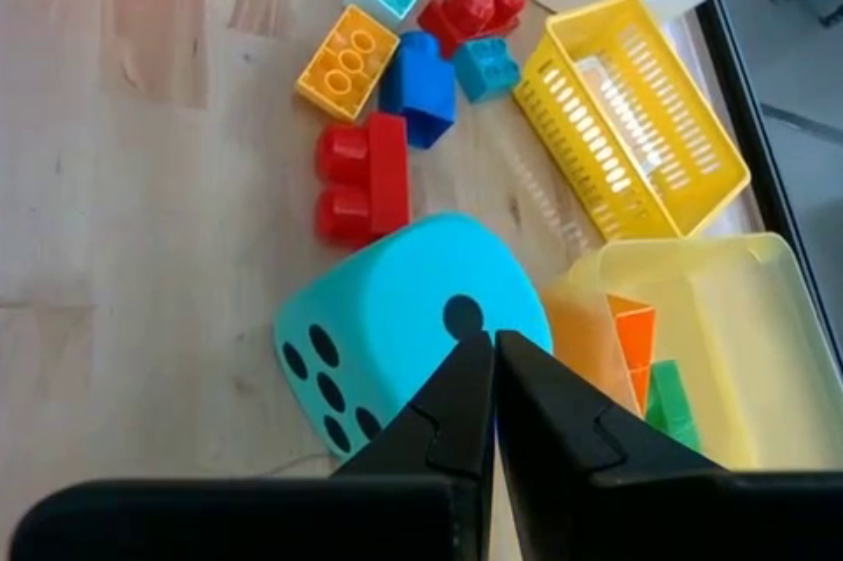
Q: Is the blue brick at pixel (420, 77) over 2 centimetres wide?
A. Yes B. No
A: A.
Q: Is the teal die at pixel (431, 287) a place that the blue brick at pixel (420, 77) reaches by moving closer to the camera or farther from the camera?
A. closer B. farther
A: A.
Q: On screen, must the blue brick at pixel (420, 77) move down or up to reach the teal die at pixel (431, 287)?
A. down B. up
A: A.
